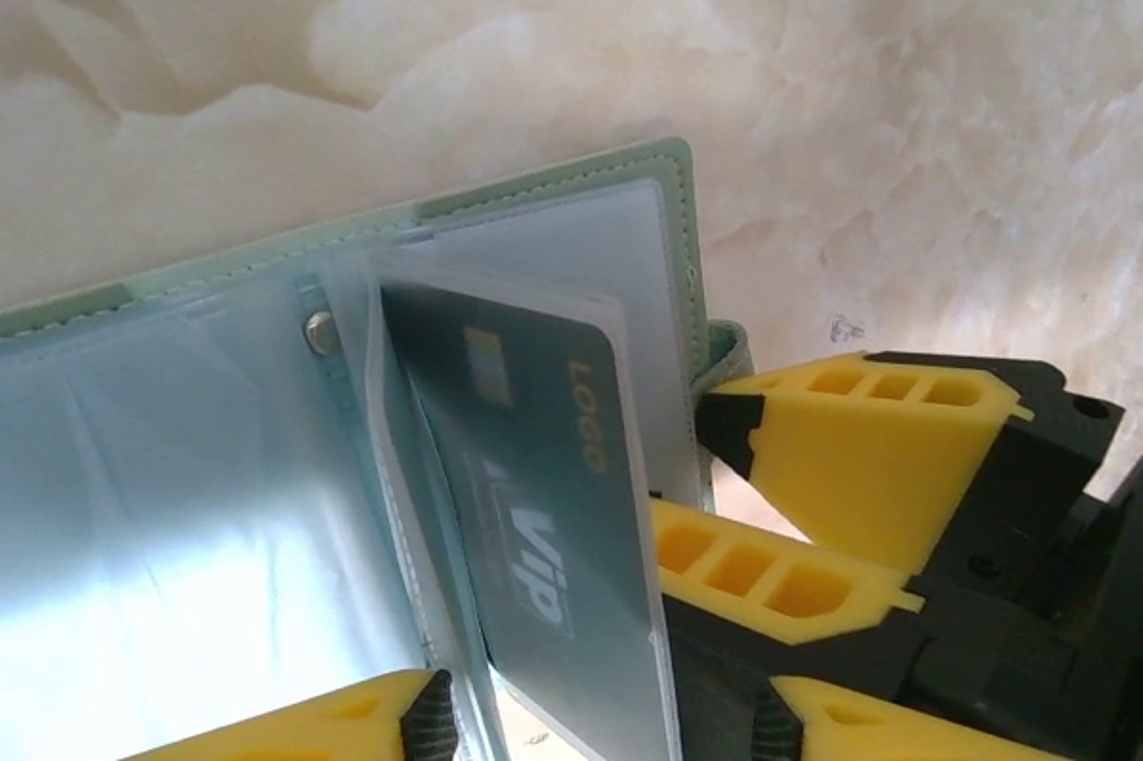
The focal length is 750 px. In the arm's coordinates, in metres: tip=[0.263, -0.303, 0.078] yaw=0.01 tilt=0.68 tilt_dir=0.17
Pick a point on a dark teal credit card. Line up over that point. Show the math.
Dark teal credit card: at (525, 527)
Spot straight below the gripper: (416, 546)
Error right in the picture: about 0.008 m
Error up in the picture: about 0.011 m
Picture right, in the arm's axes = (cos(yaw), sin(yaw)) = (cos(0.01), sin(0.01)) = (1.000, 0.010)
Picture up, in the arm's axes = (-sin(yaw), cos(yaw)) = (-0.010, 1.000)
Move = error right * picture right + error up * picture up = 0.008 * (1.000, 0.010) + 0.011 * (-0.010, 1.000) = (0.008, 0.011) m
Target = tip + move = (0.263, -0.303) + (0.008, 0.011) = (0.271, -0.292) m
Distance to move = sqrt(0.008^2 + 0.011^2) = 0.014 m
Lined up already (within 0.02 m)? 0.014 < 0.02, so yes
